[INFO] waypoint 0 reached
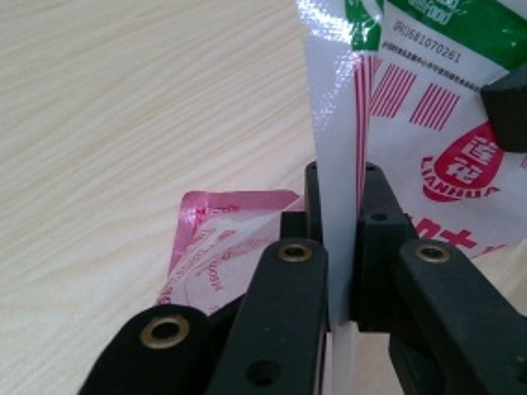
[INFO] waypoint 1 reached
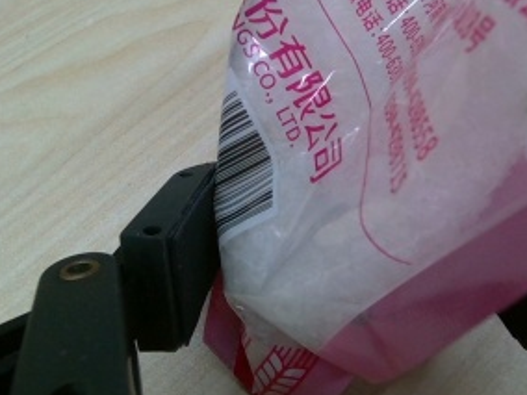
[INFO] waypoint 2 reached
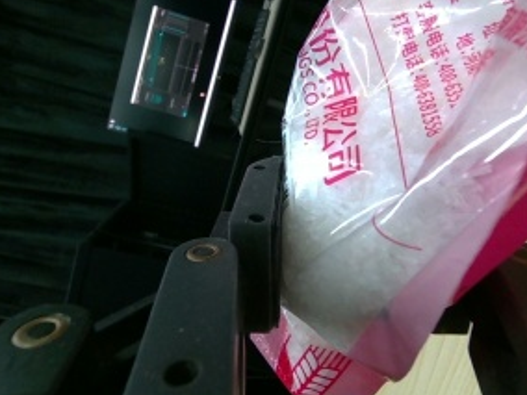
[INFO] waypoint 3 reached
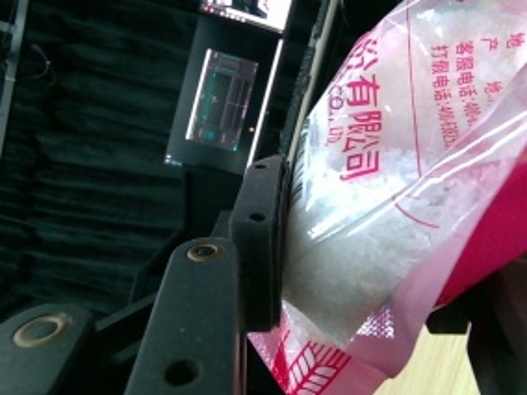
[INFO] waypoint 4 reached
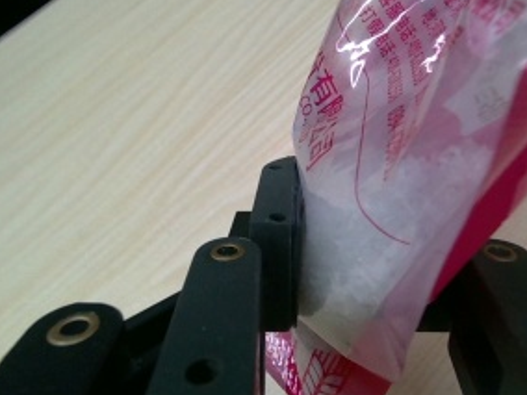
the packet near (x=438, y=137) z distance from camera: 6.1 cm.
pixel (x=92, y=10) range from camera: 35.4 cm.
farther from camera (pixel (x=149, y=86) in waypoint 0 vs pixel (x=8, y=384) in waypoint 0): Pixel (x=149, y=86) in waypoint 0.
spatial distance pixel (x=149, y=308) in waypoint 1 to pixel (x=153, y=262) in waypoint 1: 0.9 cm.
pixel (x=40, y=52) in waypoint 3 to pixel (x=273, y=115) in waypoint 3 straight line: 129.1 cm.
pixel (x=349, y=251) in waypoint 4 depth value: 7.4 cm.
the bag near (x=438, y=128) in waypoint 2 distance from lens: 6.7 cm.
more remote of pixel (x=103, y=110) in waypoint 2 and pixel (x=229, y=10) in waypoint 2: Pixel (x=103, y=110) in waypoint 2.
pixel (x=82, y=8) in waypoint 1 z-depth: 15.7 cm.
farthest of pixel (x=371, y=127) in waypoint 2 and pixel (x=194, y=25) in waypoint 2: Pixel (x=194, y=25) in waypoint 2.
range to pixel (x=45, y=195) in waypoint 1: 12.5 cm.
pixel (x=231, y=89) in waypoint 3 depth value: 174.1 cm.
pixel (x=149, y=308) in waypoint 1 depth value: 7.3 cm.
